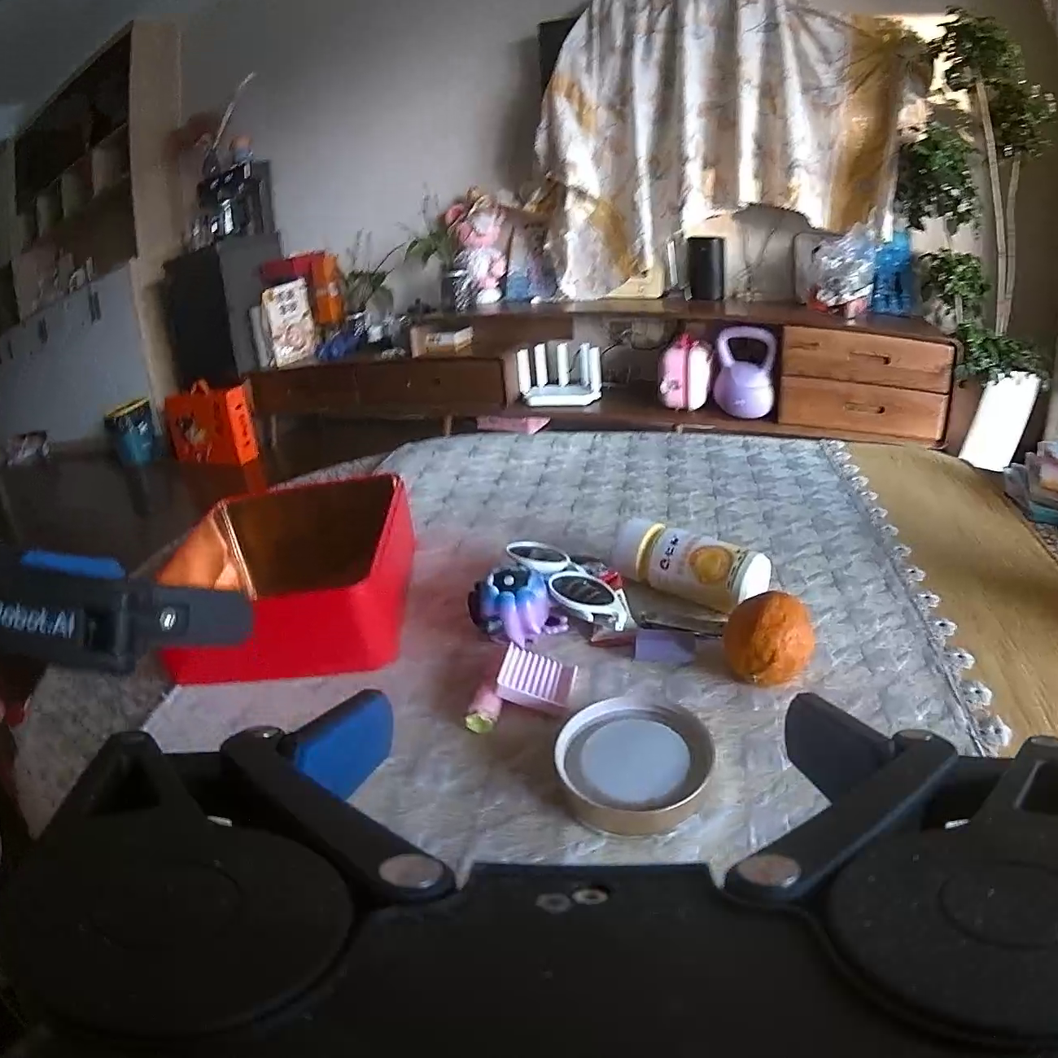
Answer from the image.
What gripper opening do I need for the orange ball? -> I'd say 5.4 cm.
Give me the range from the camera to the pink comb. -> It's roughly 34.1 cm from the lens.
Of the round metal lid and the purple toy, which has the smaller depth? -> Going with the round metal lid.
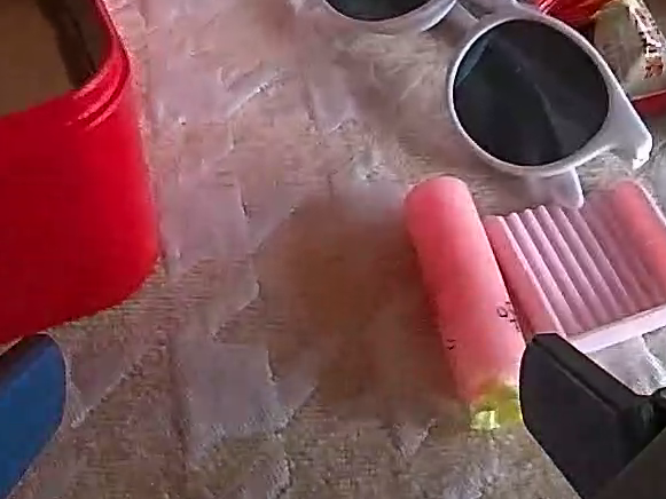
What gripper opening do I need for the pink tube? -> I'd say 1.7 cm.
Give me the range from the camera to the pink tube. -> It's roughly 18.2 cm from the lens.
